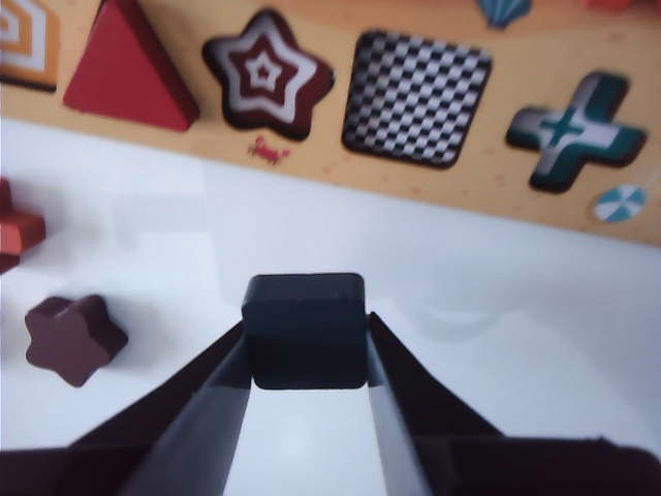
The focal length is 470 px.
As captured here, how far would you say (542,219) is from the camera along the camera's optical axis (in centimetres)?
16.2

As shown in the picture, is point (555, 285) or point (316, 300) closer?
point (316, 300)

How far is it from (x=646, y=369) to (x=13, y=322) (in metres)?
0.267

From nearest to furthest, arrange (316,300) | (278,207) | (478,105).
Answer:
1. (316,300)
2. (478,105)
3. (278,207)

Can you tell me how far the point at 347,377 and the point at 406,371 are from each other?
0.113 feet

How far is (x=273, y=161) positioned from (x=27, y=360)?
132 mm

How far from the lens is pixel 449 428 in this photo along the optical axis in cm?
6.8

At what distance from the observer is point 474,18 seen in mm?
122

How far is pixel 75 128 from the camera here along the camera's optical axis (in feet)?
0.529

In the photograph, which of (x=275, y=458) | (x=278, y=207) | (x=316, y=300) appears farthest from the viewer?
(x=275, y=458)

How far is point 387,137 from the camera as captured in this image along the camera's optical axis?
14.9cm

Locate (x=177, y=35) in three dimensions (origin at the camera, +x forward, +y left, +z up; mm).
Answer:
(136, 46, 61)

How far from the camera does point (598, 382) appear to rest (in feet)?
0.652

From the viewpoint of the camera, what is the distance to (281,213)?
175 millimetres

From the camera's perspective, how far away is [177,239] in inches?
7.19

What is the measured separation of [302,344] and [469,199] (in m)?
0.080

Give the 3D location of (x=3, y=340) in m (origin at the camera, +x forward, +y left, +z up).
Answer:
(0.204, 0.145, -0.041)

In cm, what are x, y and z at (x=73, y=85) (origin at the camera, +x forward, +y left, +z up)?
(14.1, 7.8, 4.8)

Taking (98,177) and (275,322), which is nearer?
(275,322)

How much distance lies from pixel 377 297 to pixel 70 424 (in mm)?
151

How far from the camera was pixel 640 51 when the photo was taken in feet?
0.401

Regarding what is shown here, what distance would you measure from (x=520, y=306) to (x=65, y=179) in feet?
0.592

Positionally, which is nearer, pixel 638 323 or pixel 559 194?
pixel 559 194
